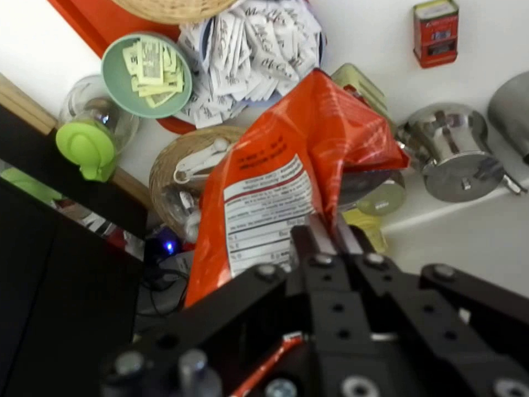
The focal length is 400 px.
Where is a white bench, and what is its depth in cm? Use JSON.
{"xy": [368, 27], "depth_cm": 53.8}
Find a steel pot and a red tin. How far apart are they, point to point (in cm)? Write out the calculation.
Steel pot: pixel (452, 149), depth ≈ 51.3 cm
Red tin: pixel (435, 38), depth ≈ 49.1 cm
Offset in the image plane ≈ 13.5 cm
Depth offset = 51.3 - 49.1 = 2.2 cm
Total distance = sqrt(offset in the image plane^2 + depth offset^2) = sqrt(13.5^2 + 2.2^2) = 13.7 cm
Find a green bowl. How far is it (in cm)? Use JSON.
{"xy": [120, 91], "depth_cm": 54.3}
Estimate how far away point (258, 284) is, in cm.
11.5
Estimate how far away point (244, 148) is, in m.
0.20
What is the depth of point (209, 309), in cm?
10.3
